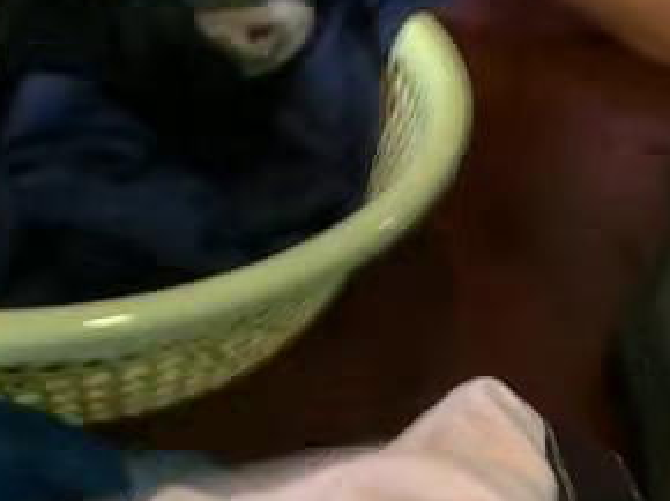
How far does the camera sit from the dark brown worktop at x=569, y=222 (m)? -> 0.425 meters
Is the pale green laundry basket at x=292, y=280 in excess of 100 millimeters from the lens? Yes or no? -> Yes
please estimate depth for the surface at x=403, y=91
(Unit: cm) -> 36.2 centimeters
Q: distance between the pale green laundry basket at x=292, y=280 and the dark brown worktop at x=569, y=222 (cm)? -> 20.9 centimeters
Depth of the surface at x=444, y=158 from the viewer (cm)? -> 30.2 centimeters
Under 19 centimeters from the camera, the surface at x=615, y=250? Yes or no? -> No
